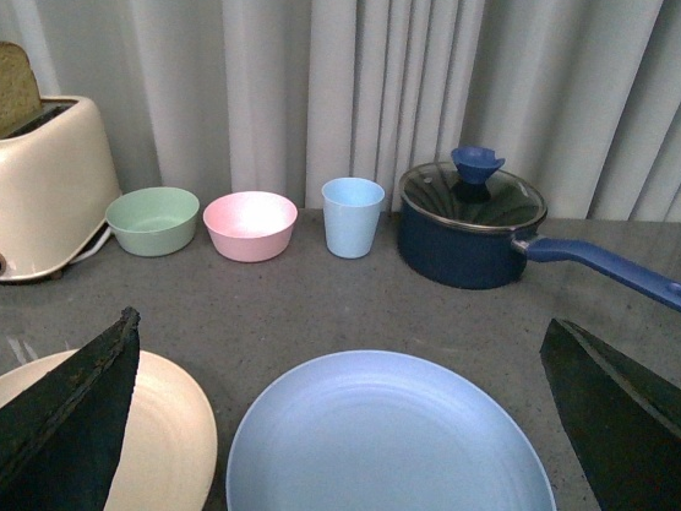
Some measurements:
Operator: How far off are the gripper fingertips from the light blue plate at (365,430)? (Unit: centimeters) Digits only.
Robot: 33.0
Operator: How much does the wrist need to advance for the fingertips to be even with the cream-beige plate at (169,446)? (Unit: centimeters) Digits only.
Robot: 16.2
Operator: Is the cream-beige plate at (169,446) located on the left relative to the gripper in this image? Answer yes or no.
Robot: Yes
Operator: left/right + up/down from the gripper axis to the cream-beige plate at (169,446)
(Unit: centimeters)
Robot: left: 10.7 and down: 26.8
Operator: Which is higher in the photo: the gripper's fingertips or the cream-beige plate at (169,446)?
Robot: The gripper's fingertips
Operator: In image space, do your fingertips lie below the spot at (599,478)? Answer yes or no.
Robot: No
